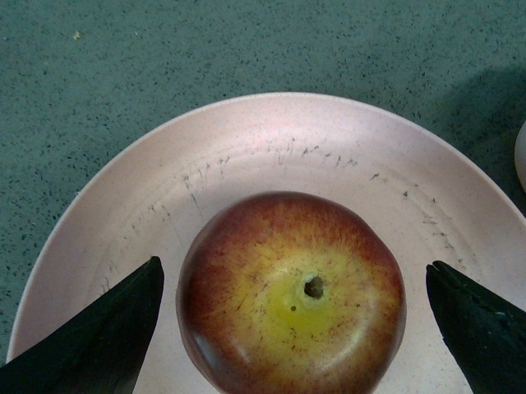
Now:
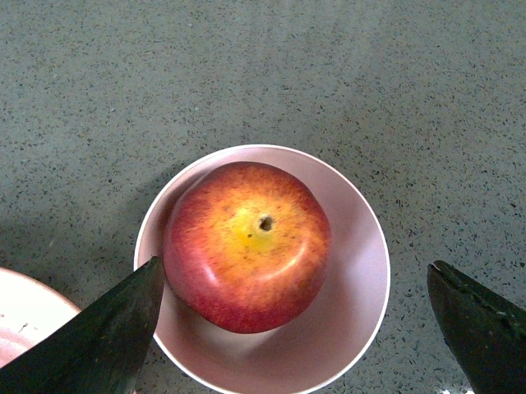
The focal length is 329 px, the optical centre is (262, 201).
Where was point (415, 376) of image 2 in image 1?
out of view
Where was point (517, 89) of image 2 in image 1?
out of view
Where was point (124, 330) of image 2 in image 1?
on the gripper
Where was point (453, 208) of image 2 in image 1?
out of view
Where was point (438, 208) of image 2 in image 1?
out of view
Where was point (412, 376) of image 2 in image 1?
out of view
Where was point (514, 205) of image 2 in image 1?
out of view
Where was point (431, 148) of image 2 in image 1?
out of view
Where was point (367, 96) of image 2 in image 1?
out of view
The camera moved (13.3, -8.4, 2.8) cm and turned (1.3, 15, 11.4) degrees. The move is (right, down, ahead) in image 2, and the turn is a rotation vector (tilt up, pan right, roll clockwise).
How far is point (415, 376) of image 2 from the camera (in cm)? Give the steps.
In image 1: out of view, so can't triangulate
Depth by eye ≈ 17.8 cm
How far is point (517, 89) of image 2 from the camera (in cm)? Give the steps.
In image 1: out of view, so can't triangulate
Depth by eye ≈ 29.3 cm
